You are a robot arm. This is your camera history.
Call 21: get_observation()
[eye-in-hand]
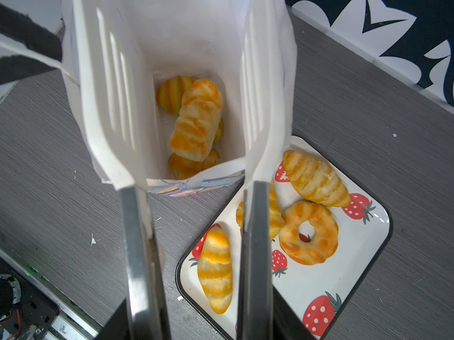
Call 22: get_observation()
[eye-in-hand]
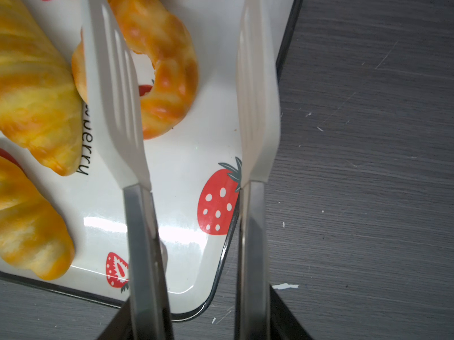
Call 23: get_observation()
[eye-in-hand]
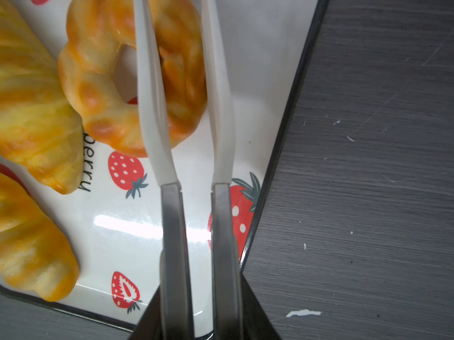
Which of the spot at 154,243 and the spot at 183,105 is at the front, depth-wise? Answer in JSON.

{"value": "spot at 183,105"}

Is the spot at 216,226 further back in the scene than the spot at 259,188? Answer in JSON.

{"value": false}

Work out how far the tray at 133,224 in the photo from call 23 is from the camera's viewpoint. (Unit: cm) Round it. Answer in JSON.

{"value_cm": 18}

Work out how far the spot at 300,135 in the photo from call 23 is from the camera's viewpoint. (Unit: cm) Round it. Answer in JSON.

{"value_cm": 17}

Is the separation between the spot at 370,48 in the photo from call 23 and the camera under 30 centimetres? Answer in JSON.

{"value": true}

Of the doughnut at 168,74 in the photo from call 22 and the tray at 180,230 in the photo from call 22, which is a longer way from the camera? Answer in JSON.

{"value": "tray"}

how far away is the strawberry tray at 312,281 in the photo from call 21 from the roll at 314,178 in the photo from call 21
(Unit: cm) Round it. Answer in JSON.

{"value_cm": 18}

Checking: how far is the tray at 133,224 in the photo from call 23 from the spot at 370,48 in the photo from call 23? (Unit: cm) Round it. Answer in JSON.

{"value_cm": 24}

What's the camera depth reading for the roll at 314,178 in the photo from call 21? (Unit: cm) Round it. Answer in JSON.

{"value_cm": 35}

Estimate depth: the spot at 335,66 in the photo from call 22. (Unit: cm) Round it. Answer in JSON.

{"value_cm": 19}

